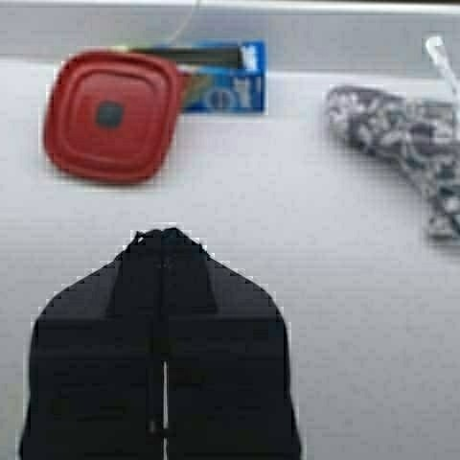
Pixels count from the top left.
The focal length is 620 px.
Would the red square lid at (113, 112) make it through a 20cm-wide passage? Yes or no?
yes
